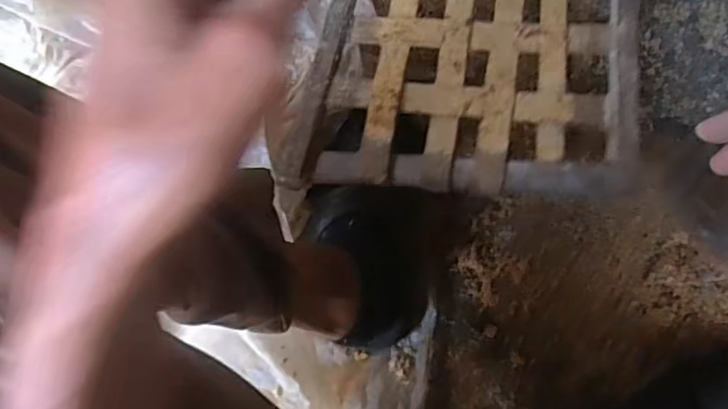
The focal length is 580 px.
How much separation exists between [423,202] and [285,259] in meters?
0.20

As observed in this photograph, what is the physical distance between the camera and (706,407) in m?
0.57

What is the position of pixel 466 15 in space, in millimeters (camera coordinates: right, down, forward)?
(110, -200, 588)

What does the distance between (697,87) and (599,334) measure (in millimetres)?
309

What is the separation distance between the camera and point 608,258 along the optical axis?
63.0 centimetres

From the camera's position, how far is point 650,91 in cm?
63.3

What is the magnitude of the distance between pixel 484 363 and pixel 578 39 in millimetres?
364

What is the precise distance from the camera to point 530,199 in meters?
0.64

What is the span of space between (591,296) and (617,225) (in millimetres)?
84

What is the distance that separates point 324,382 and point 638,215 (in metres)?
0.38

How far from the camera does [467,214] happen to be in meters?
0.64

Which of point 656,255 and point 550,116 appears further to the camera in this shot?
point 656,255

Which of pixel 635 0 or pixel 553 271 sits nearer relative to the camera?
pixel 635 0

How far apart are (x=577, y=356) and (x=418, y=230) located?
222 mm

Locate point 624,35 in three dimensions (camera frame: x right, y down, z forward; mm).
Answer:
(263, -169, 541)

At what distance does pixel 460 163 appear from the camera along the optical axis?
53.4 centimetres

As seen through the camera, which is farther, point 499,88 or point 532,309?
point 532,309

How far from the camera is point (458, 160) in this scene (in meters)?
0.54

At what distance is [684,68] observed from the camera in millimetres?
632

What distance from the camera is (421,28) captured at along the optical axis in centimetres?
59.0

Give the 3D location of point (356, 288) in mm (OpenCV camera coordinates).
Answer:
(-3, 82, 594)
